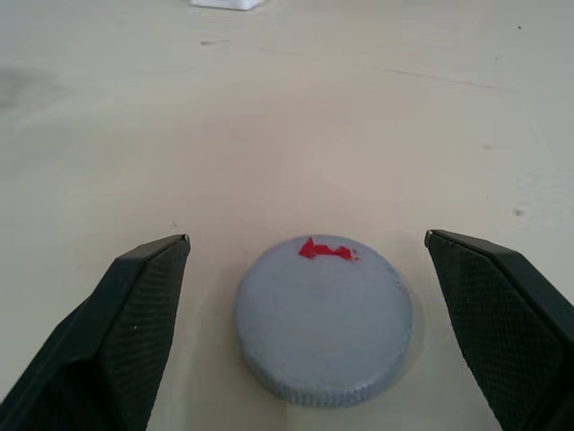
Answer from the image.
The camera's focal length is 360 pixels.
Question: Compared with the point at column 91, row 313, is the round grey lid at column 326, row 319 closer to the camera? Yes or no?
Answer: no

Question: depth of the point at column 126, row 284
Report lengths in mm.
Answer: 66 millimeters

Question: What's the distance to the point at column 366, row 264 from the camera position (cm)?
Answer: 9.7 centimeters

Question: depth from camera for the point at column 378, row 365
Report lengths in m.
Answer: 0.080 meters

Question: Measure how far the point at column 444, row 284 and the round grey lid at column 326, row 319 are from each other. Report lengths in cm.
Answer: 3.1 centimeters

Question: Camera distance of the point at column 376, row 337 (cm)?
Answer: 8.4 centimeters

